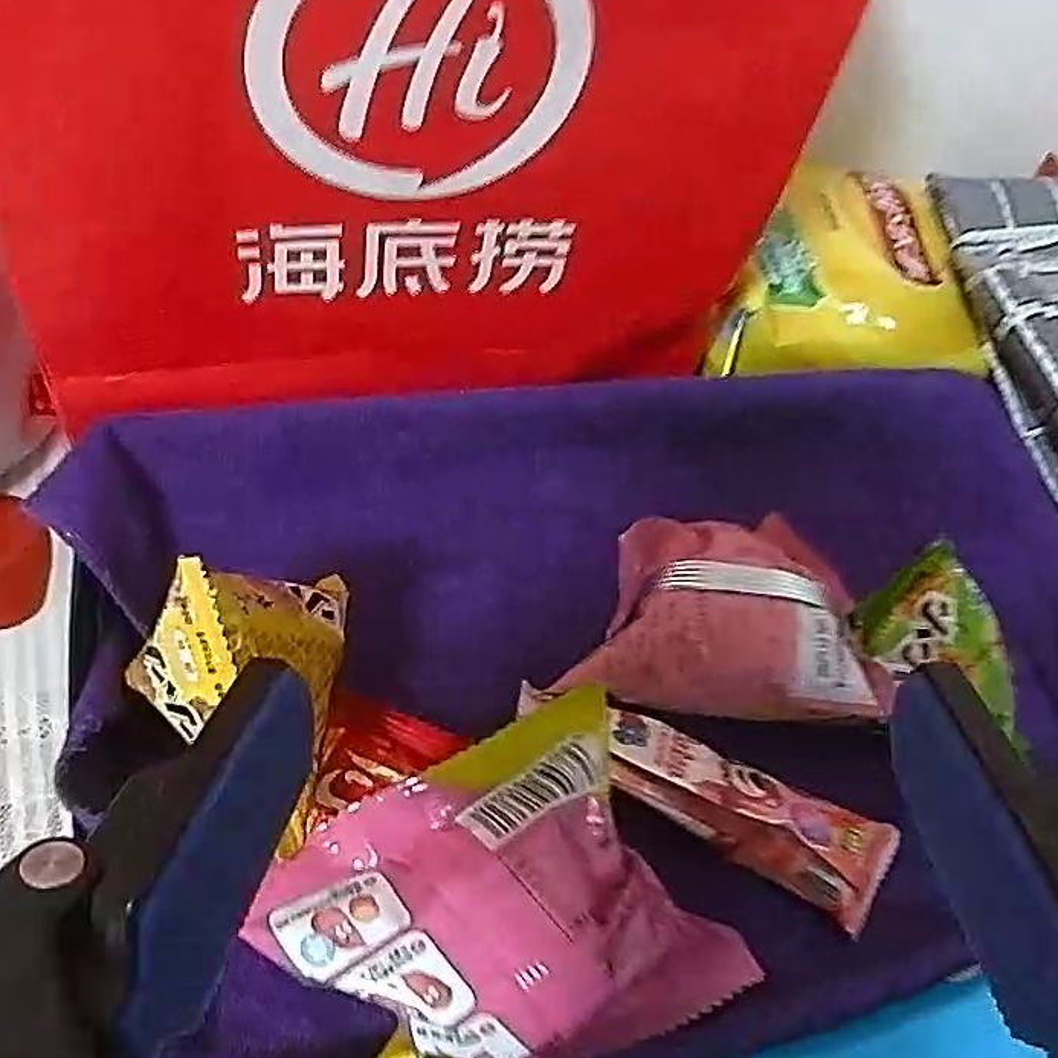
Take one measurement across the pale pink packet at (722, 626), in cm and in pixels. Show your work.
Actual size: about 5.6 cm
Opposite edges: (720, 714), (726, 522)
Size in pixels = sqrt((726 - 720)^2 + (714 - 522)^2) = 192 px
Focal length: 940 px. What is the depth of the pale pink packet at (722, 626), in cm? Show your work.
Depth = focal length * actual size / size in pixels = 940 * 5.6 / 192 = 27.4 cm
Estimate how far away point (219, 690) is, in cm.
18.2
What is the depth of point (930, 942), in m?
0.244
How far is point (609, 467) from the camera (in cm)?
32.4
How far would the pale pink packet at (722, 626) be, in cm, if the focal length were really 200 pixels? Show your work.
Depth = focal length * actual size / size in pixels = 200 * 5.6 / 192 = 5.8 cm
